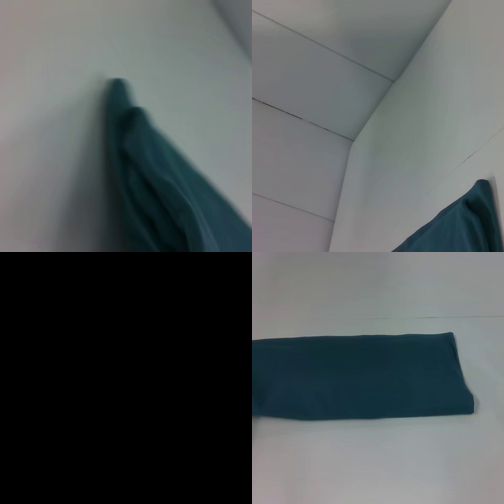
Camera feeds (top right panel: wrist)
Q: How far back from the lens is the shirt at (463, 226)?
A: Roughly 17.2in
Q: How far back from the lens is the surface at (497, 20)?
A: Roughly 24.0in
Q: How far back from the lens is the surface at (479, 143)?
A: Roughly 19.5in
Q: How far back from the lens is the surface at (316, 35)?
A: Roughly 40.9in
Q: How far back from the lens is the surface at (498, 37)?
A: Roughly 22.8in
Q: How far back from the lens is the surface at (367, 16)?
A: Roughly 38.4in
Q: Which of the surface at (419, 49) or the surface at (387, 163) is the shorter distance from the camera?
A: The surface at (387, 163)
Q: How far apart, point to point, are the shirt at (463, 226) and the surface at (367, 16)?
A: Roughly 28.7in
